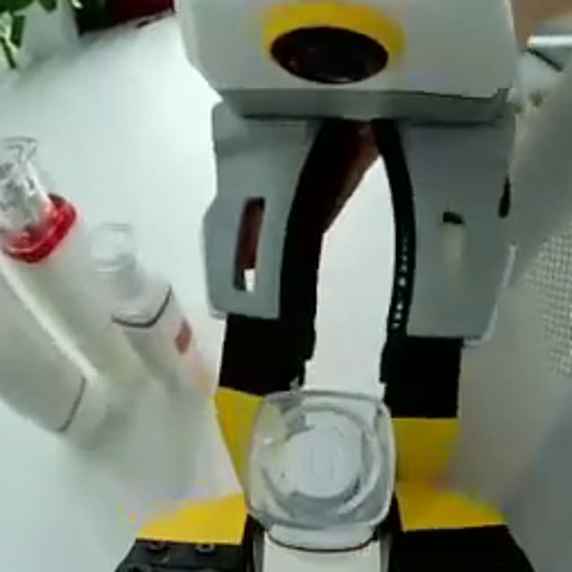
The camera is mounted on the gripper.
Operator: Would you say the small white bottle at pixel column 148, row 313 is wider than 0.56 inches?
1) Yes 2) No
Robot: 1) Yes
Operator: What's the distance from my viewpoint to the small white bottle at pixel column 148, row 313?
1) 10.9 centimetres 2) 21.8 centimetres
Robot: 2) 21.8 centimetres
